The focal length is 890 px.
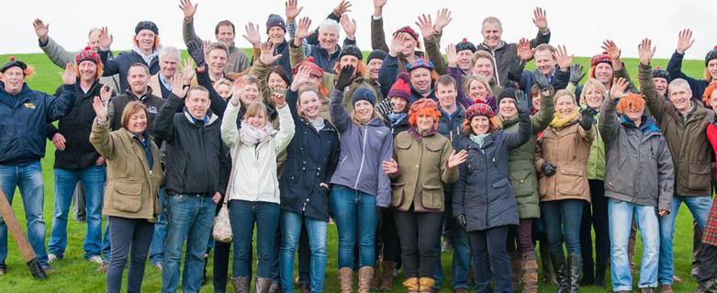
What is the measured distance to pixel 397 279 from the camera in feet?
35.7

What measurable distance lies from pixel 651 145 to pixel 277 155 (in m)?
4.09

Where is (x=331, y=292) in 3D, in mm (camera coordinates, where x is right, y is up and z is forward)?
(-311, -1704, 10343)

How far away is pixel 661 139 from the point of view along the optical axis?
9762mm

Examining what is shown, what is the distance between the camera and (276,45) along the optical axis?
39.6ft

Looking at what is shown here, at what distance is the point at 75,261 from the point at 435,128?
199 inches

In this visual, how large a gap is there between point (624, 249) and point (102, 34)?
24.4 feet

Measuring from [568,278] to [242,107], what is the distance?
13.4 feet

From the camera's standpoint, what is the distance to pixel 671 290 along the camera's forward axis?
391 inches

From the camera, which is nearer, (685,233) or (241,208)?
(241,208)

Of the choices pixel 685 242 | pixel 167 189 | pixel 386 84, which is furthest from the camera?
pixel 685 242

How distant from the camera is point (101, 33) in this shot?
12.3m

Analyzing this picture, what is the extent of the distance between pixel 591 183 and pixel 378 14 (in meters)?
3.99

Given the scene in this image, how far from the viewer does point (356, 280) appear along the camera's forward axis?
35.5ft

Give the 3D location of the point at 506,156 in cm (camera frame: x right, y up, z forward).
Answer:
(160, -11, 957)

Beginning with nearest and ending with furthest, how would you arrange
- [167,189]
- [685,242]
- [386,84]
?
[167,189]
[386,84]
[685,242]

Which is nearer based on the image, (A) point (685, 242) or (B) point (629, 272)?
(B) point (629, 272)

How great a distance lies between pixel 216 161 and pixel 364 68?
253 centimetres

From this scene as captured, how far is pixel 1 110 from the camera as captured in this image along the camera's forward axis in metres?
10.4

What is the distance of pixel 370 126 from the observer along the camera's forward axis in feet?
31.7

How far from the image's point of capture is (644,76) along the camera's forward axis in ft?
31.9

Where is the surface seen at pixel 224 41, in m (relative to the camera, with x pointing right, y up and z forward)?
(-1.92, 1.50, 12.70)

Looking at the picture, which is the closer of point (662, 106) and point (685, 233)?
point (662, 106)
